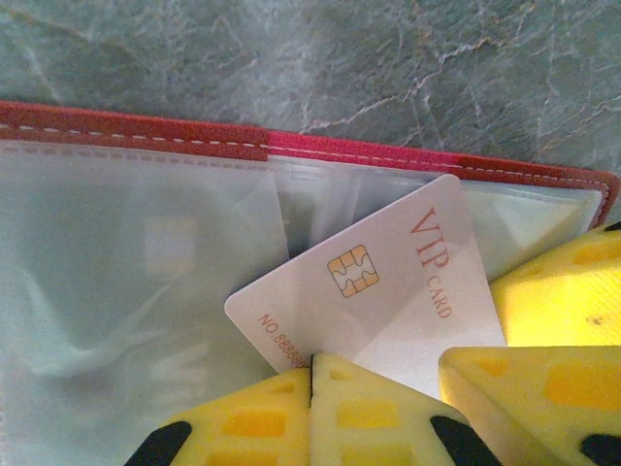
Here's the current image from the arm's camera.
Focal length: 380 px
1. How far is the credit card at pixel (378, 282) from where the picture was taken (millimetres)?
Roughly 85mm from the viewpoint.
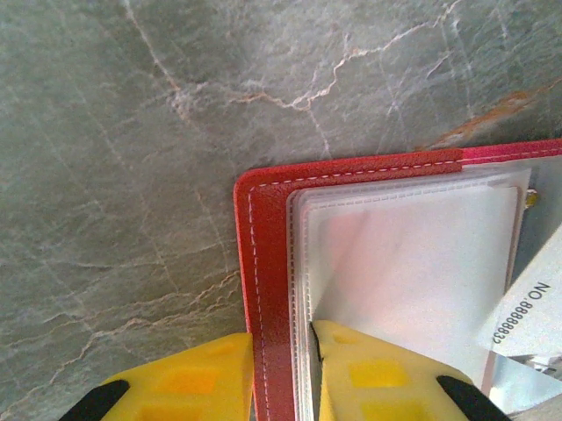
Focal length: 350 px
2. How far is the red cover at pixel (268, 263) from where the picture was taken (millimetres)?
Roughly 86mm from the viewpoint.
